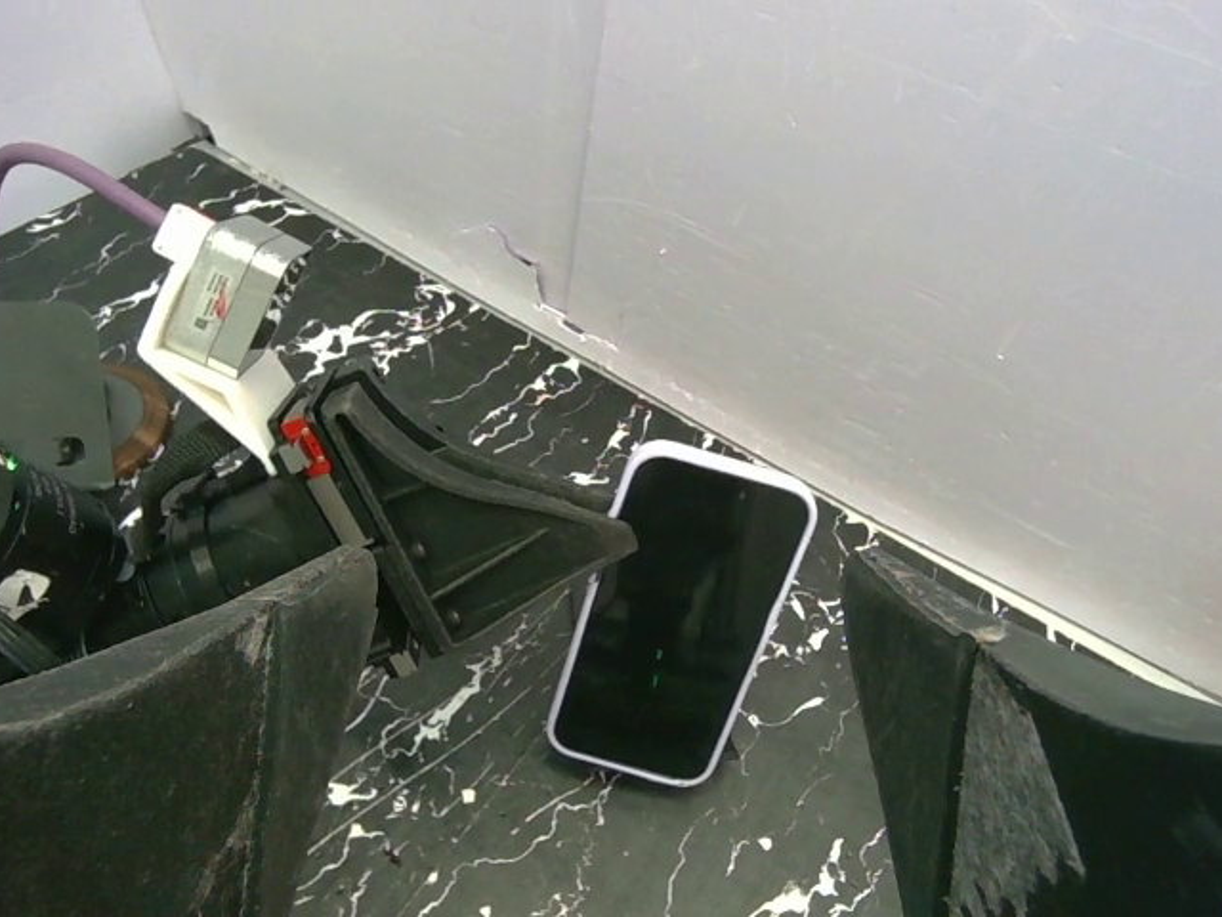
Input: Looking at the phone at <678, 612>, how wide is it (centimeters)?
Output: roughly 7.4 cm
